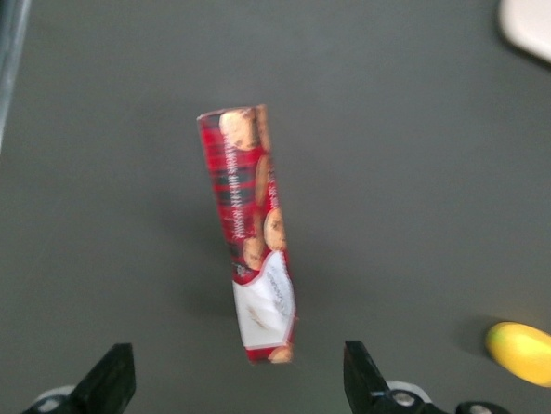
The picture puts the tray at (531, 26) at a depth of 317mm.
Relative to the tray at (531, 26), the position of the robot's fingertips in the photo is lower.
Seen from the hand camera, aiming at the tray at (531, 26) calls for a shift up.
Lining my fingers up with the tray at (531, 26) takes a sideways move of 249mm right.
